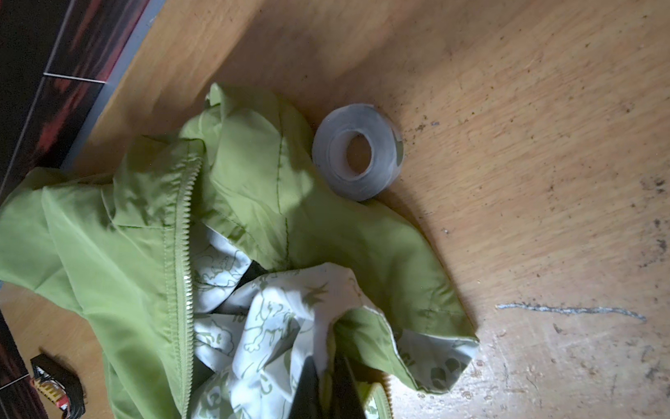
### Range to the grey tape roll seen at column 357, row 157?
Its depth is about 7.6 in.

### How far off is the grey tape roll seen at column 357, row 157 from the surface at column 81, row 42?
Around 12.1 in, point to point.

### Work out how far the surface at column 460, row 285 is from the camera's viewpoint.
7.2 in.

